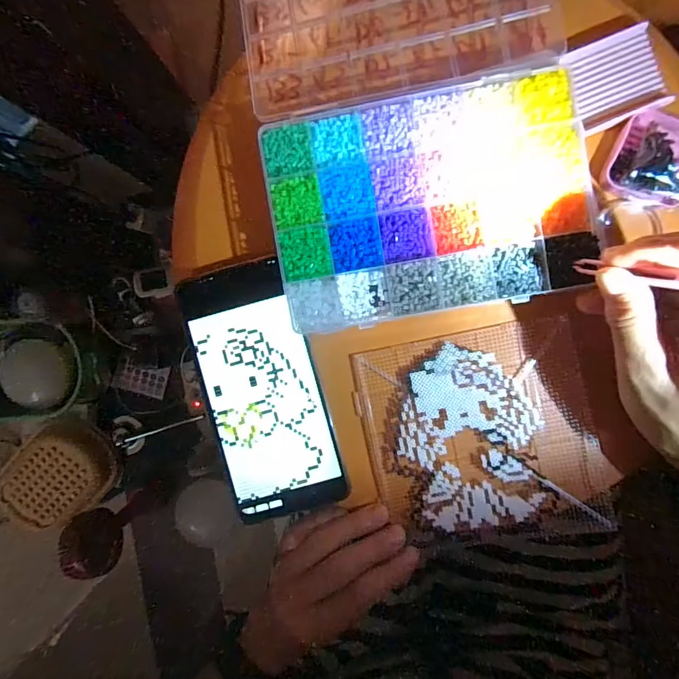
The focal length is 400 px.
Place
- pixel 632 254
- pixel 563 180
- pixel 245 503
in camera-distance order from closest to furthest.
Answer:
pixel 632 254
pixel 563 180
pixel 245 503

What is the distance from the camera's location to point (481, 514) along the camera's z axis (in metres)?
0.261

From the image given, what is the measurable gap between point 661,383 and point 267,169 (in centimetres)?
24.6

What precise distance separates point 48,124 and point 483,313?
47.0 cm

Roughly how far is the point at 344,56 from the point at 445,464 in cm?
27.0

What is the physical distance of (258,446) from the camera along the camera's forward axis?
0.263m

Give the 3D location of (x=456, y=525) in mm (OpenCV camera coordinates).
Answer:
(77, 122, 262)

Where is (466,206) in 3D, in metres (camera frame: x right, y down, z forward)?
(0.077, -0.081, 0.241)

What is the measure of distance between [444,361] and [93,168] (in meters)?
0.472

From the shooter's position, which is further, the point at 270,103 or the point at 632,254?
the point at 270,103

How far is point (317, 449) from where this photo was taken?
0.860 ft

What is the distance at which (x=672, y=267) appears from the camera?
0.187m

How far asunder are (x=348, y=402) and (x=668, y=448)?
0.180 m

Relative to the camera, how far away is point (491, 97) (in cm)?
23.7

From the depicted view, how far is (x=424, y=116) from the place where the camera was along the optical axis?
0.787 feet

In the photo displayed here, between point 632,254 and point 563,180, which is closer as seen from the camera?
point 632,254

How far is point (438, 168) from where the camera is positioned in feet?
0.791

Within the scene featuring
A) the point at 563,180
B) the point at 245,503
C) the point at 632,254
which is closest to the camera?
the point at 632,254

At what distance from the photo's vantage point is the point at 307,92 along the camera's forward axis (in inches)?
9.84

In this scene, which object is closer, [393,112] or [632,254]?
[632,254]

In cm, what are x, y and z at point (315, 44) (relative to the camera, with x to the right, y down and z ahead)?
(-1.6, -18.9, 25.6)

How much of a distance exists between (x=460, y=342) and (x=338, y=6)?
23.2 centimetres

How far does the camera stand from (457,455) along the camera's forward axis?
0.890ft
